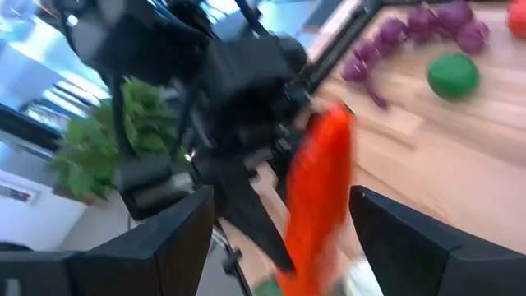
three-part fingertip move to the pepper located at (x=320, y=197): 1 in right / 1 in down / 1 in forward
